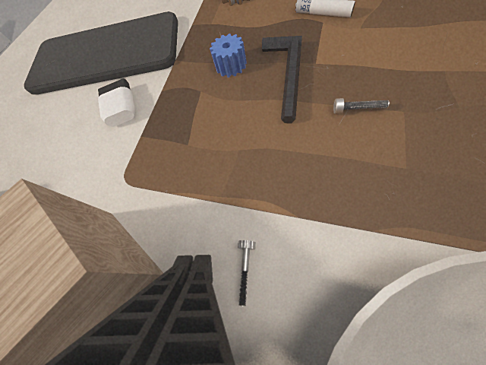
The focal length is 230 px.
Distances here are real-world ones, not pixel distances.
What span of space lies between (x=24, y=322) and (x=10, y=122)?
0.686 feet

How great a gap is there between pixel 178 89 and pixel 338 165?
13.3cm

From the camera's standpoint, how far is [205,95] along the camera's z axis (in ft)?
0.571

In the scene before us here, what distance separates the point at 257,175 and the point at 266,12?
15.7cm

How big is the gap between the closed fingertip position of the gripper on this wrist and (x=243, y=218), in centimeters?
3.7

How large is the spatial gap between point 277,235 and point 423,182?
0.084m

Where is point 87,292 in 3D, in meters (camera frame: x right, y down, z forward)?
(-0.057, 0.040, 0.084)

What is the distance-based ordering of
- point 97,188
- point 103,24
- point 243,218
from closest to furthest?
point 243,218, point 97,188, point 103,24

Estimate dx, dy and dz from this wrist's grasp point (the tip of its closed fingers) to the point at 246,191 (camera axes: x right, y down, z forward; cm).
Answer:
(2.7, -3.9, 1.9)

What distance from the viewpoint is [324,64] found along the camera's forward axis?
16.7 cm

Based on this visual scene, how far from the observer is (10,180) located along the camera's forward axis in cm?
17.4

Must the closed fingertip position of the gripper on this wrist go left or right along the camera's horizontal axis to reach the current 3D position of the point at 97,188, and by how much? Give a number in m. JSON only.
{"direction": "left", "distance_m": 0.077}

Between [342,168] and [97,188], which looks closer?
[342,168]

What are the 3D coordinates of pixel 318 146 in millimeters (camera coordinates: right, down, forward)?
(47, -22, 142)

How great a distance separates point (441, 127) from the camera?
13.4 cm

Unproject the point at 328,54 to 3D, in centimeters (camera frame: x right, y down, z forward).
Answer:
(6.4, -9.6, 17.0)

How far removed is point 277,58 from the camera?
6.98 inches

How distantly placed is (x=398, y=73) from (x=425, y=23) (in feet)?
0.176

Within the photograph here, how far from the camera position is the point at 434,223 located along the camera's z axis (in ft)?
0.378

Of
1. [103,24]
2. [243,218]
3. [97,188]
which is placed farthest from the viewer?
[103,24]

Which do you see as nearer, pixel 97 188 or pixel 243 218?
pixel 243 218

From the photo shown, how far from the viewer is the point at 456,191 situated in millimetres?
119

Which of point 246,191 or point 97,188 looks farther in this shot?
point 97,188

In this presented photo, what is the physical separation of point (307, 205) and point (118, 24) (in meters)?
0.243

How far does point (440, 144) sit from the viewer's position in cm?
13.0

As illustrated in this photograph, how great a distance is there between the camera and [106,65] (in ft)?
0.648
